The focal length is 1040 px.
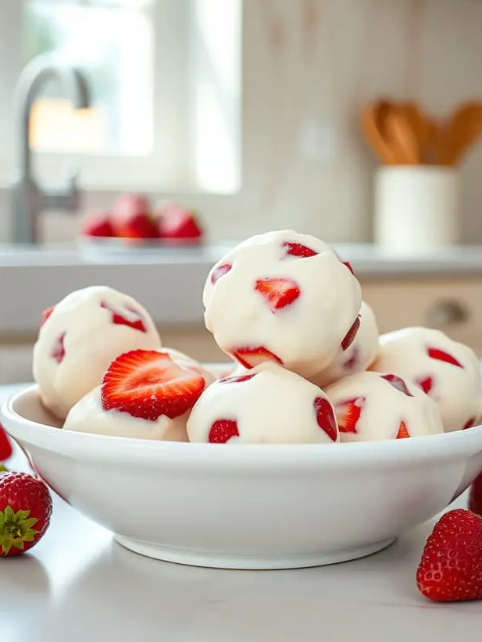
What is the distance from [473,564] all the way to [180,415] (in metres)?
0.16

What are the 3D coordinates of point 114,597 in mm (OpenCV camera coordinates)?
(-57, 125, 468)

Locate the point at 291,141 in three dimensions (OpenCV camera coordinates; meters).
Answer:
(0.13, -0.46, 2.64)

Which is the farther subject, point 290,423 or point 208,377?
point 208,377

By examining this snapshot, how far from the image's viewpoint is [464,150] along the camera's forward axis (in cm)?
270

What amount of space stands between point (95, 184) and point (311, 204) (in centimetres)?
56

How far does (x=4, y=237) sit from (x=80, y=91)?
48 centimetres

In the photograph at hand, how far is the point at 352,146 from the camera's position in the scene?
108 inches

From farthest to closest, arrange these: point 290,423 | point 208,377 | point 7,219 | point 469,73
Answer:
point 469,73, point 7,219, point 208,377, point 290,423

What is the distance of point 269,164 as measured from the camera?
2.62m

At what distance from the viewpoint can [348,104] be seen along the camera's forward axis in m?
2.71

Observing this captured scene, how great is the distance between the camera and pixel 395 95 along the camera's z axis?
2762mm

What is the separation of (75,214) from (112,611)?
6.54 feet

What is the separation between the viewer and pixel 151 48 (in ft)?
8.67

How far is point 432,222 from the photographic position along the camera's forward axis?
260 centimetres

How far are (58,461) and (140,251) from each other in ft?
5.04

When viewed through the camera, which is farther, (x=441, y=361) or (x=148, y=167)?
(x=148, y=167)

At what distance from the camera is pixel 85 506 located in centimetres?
51

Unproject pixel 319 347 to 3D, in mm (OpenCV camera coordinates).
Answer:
(39, 13, 514)

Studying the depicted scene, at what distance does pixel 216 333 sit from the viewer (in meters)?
0.53

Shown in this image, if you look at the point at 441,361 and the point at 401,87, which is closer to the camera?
the point at 441,361

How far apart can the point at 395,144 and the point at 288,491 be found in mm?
2241

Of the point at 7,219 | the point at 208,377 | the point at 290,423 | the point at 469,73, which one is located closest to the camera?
the point at 290,423
